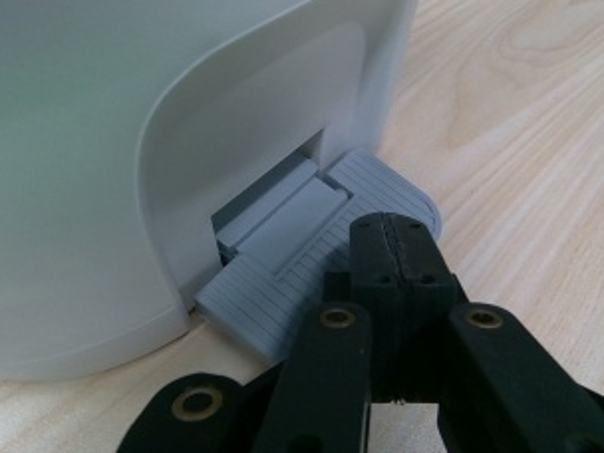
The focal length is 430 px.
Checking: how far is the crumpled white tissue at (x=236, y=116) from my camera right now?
not found
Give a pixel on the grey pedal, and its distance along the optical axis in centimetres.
(x=304, y=261), 11.3 centimeters
